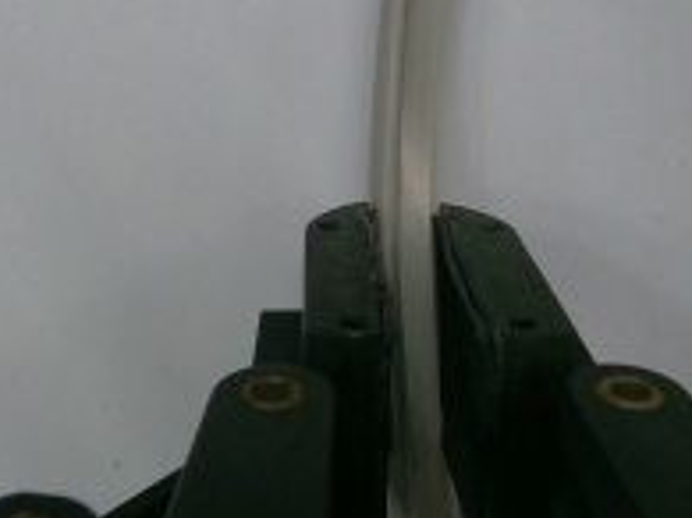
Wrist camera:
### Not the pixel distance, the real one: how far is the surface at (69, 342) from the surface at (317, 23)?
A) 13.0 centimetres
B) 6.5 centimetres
B)

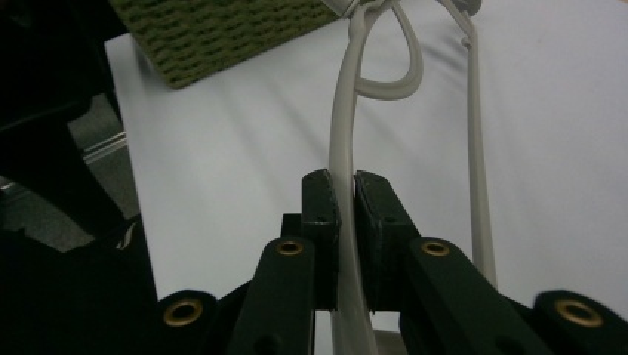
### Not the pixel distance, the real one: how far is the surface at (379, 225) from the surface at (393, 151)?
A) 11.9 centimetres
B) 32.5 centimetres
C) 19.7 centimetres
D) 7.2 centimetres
C)

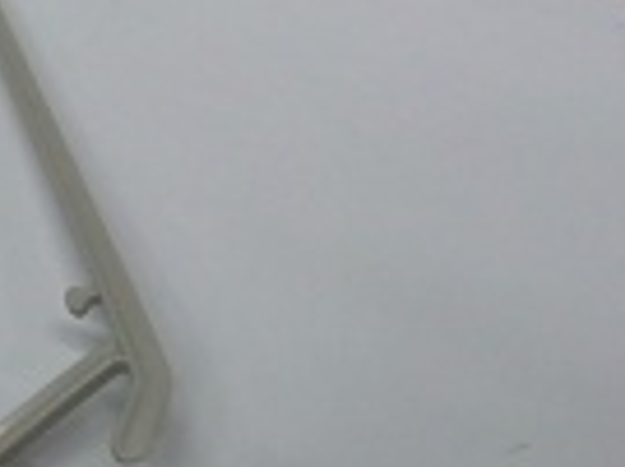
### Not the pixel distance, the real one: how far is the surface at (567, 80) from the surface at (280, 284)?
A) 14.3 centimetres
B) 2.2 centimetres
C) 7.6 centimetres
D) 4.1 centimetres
A)

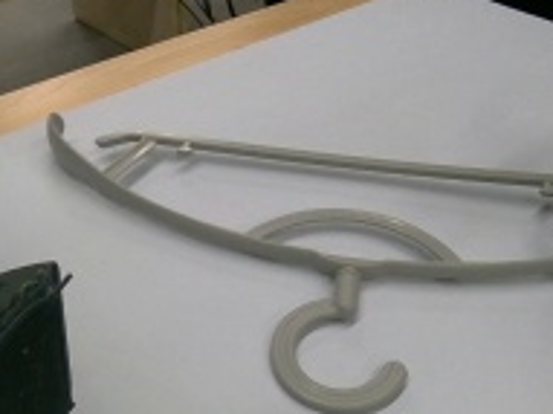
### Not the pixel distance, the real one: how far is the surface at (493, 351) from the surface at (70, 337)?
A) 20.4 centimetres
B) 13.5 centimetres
A)

